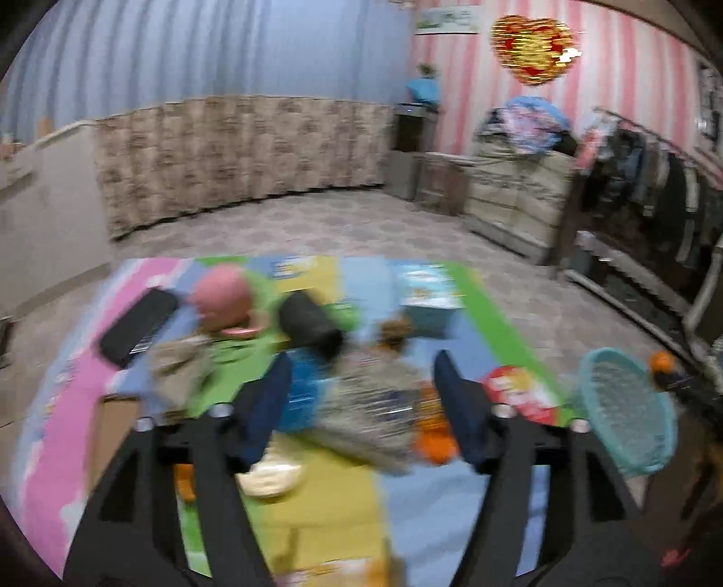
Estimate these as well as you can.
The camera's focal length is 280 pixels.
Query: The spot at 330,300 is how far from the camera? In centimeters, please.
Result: 41.2 cm
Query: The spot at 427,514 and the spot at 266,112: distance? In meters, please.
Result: 2.574 m
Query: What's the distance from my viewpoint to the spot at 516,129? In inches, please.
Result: 60.7 in
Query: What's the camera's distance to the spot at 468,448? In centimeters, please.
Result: 6.8 cm
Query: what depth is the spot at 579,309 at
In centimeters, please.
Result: 139.5 cm
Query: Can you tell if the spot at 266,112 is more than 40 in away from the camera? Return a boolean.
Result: true
